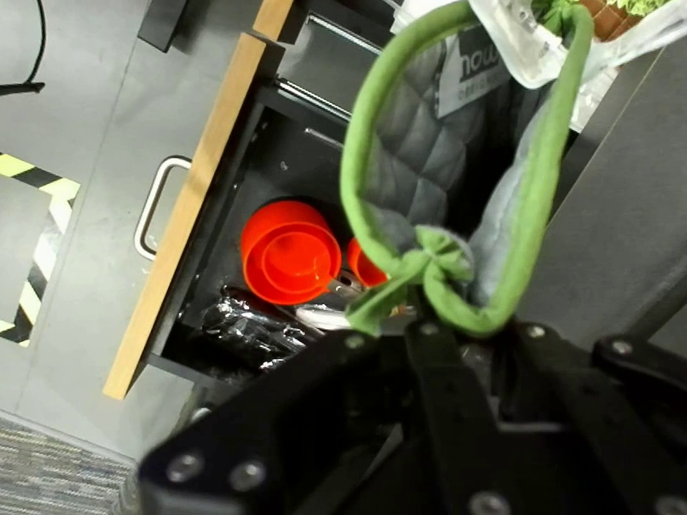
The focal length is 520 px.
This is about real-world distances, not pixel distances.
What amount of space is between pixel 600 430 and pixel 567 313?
326mm

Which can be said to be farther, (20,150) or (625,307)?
(20,150)

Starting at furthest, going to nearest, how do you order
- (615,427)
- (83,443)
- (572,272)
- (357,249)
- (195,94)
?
(83,443) > (195,94) > (357,249) > (572,272) > (615,427)

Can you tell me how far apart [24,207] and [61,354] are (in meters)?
0.402

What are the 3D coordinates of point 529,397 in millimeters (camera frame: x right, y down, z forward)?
(40, 30, 111)

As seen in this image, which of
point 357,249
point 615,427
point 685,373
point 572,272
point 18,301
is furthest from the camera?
point 18,301

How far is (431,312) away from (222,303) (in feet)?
1.353

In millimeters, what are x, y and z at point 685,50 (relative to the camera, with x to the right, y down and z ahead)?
(213, -130, 321)

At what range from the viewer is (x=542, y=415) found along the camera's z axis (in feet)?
0.340

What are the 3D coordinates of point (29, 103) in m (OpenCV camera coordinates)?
(-0.697, -0.343, 1.194)

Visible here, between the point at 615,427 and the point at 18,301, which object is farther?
the point at 18,301

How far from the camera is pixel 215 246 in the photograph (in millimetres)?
517

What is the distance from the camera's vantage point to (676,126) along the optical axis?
33.8 cm

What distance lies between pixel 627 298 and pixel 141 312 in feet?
1.331

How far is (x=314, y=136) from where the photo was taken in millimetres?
485

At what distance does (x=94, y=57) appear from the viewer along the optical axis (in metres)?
1.152

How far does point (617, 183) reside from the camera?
351 mm

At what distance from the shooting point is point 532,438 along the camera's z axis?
0.093 m

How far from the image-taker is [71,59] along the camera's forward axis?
3.799 feet

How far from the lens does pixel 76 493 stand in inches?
62.22

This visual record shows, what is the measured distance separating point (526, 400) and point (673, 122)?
308mm

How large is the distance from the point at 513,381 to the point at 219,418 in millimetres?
71
